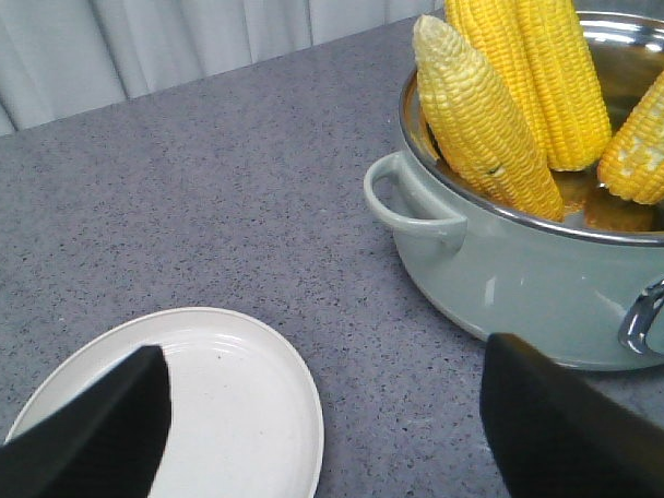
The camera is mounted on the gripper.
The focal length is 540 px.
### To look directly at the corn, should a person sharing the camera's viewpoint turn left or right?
Right

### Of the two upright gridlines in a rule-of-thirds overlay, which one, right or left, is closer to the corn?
Right

